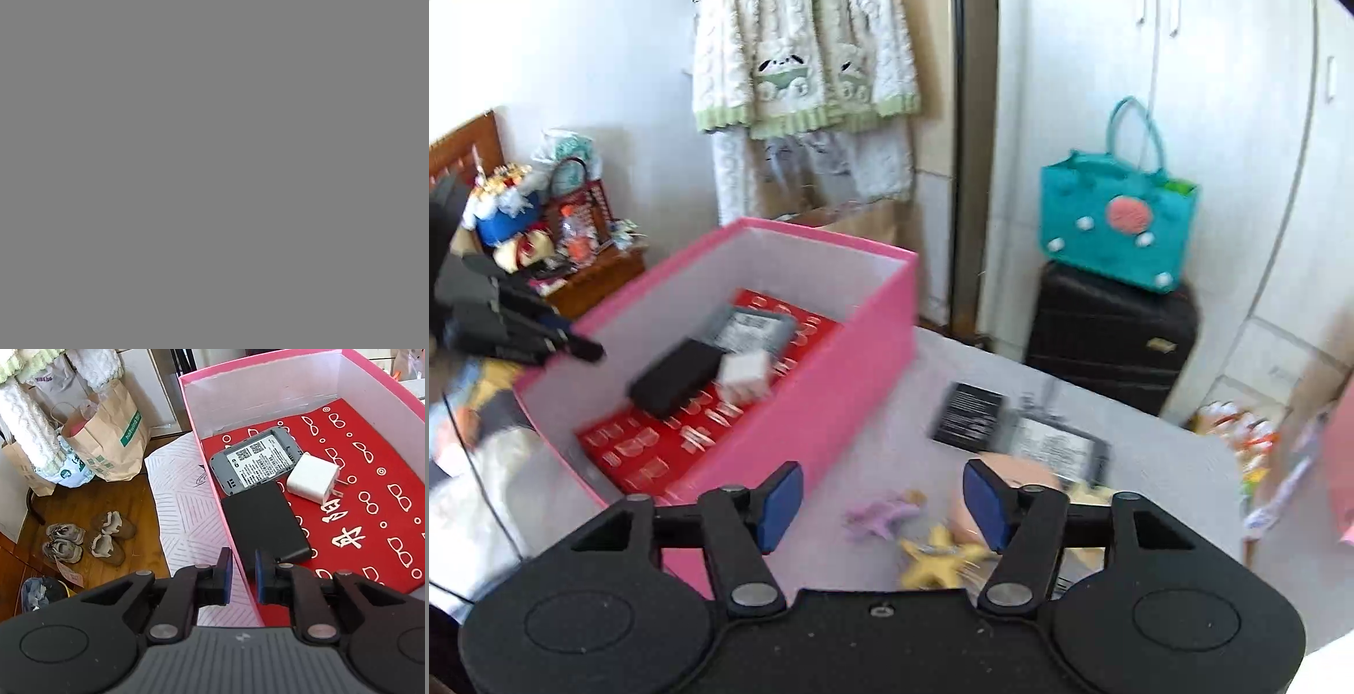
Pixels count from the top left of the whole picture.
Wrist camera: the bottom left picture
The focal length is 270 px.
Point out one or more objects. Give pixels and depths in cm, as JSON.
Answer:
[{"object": "white plug charger", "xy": [312, 479], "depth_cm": 24.6}, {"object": "black flat pack", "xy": [265, 526], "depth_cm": 24.1}]

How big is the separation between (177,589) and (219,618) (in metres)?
0.135

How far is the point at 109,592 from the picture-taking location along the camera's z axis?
8.2 cm

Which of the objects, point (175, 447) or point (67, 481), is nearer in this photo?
point (175, 447)

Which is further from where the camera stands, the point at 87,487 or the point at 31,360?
the point at 87,487

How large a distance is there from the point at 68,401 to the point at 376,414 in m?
1.347

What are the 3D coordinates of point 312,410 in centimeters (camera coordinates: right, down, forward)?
(13.0, -14.6, 31.6)

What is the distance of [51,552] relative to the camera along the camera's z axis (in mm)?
1089

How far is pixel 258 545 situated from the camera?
233 mm

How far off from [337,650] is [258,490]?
0.218 meters

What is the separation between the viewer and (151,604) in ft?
0.288

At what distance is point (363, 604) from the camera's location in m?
0.067

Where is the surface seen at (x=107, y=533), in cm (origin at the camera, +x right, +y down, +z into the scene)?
(-44.3, 5.8, 107.6)

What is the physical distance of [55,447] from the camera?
726mm

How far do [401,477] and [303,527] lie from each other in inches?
4.63

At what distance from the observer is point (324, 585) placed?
8.9 cm

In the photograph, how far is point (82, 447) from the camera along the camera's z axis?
2.932 ft

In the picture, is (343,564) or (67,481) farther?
(67,481)
